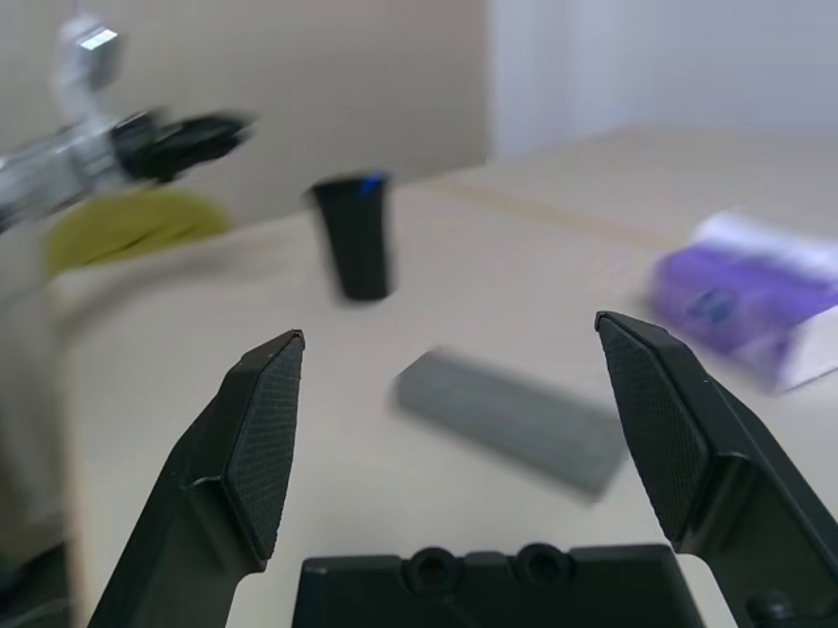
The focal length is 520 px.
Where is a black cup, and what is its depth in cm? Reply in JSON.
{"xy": [350, 202], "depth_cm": 48.0}
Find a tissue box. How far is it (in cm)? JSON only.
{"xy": [769, 317], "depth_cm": 33.8}
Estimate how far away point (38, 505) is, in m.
1.182
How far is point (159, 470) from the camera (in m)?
0.346
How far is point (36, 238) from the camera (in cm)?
101.6
